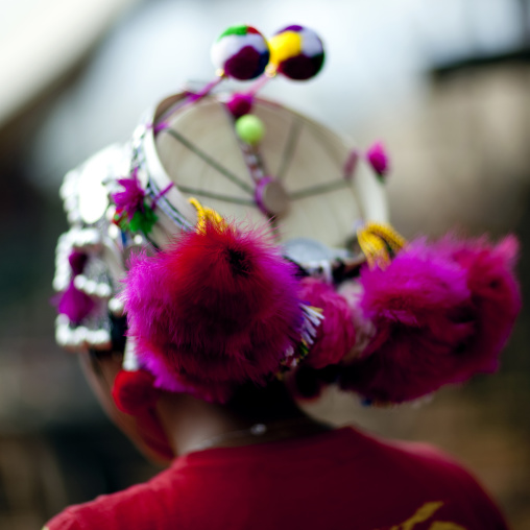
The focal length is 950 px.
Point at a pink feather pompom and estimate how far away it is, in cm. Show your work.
Location: (213, 309)
Edge pixels: (134, 336), (296, 282)
Span in the image = sqrt((296 - 134)^2 + (336 - 282)^2) = 171 px
Real span ≈ 9.6 cm
Distance = focal length * real span / span in the image = 950 * 9.6 / 171 = 53.3 cm
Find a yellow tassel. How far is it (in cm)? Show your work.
Location: (379, 243)
Edge pixels: (359, 229), (395, 253)
Span in the image = sqrt((395 - 359)^2 + (253 - 229)^2) = 43 px
Real span ≈ 2.9 cm
Distance = focal length * real span / span in the image = 950 * 2.9 / 43 = 64.1 cm
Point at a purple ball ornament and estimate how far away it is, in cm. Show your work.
Location: (240, 53)
Edge pixels: (212, 56), (268, 50)
Span in the image = sqrt((268 - 212)^2 + (56 - 50)^2) = 56 px
Real span ≈ 3.6 cm
Distance = focal length * real span / span in the image = 950 * 3.6 / 56 = 61.1 cm
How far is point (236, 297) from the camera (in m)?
0.522
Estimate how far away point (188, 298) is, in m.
0.523
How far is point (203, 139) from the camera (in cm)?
64.2
